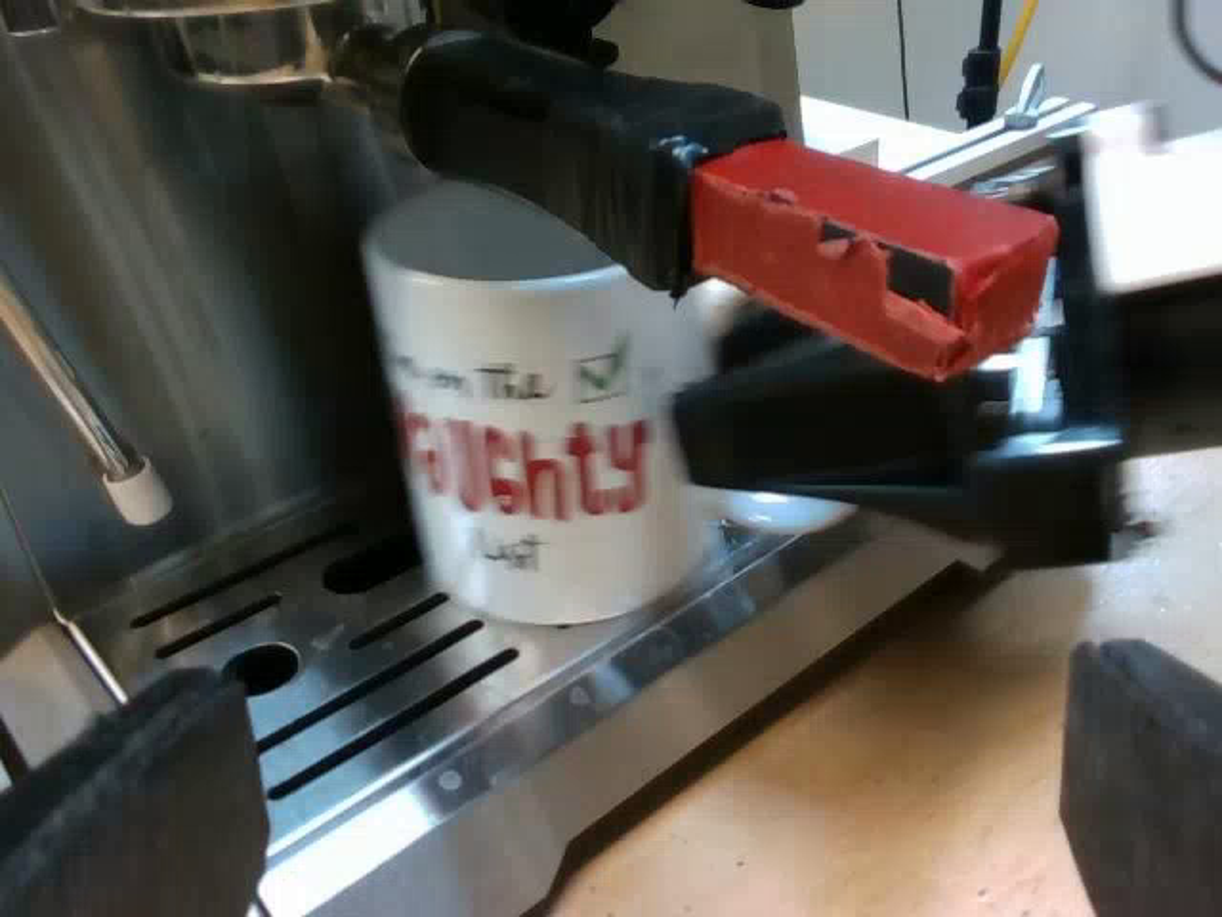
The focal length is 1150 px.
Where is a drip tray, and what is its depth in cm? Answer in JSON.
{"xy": [430, 734], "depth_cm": 26.8}
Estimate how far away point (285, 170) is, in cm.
30.3
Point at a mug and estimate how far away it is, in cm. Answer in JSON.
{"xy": [531, 362], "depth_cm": 25.3}
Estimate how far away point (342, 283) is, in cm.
32.7
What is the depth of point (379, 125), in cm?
22.2
